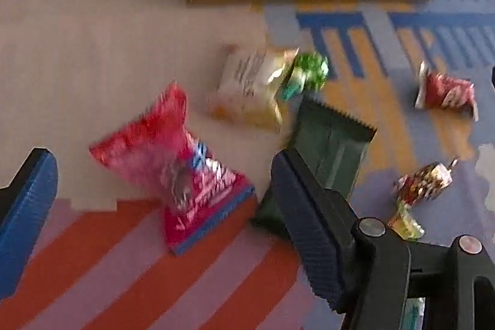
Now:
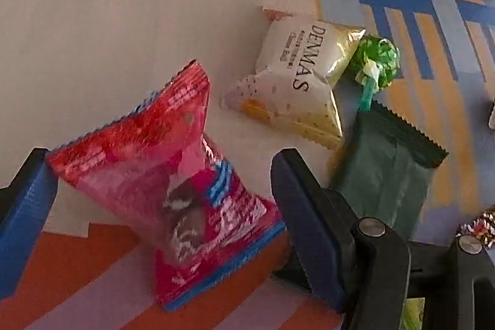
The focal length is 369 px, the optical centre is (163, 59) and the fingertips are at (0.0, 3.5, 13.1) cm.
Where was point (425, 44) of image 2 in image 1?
[357, 52]
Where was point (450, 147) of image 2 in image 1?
[381, 126]
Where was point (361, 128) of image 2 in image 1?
[301, 119]
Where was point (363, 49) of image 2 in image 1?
[297, 63]
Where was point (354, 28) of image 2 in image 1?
[291, 48]
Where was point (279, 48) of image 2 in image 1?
[233, 70]
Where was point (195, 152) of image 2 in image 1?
[180, 139]
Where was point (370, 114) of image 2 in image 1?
[308, 108]
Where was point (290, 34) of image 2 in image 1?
[240, 60]
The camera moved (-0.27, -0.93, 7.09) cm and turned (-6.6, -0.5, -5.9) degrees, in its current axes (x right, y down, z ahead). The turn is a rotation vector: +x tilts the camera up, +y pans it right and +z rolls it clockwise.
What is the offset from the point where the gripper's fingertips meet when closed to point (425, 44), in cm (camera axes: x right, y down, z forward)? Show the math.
In image 1: (357, 52)
Lens distortion: too large to triangulate
Depth ≈ 17.0 cm
Right of the camera ≈ 14.7 cm
Down from the camera ≈ -0.8 cm
Offset = (right, down, depth) − fingertips = (14.7, -0.8, 17.0) − (0.0, 3.5, 13.1) = (14.7, -4.3, 3.9) cm
Would closing now pinch that exact spot? no
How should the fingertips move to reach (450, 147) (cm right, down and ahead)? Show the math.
In image 1: (381, 126)
Lens distortion: too large to triangulate
Depth ≈ 14.0 cm
Right of the camera ≈ 14.4 cm
Down from the camera ≈ 4.4 cm
Offset = (right, down, depth) − fingertips = (14.4, 4.4, 14.0) − (0.0, 3.5, 13.1) = (14.4, 0.9, 0.9) cm
Would closing now pinch that exact spot? no
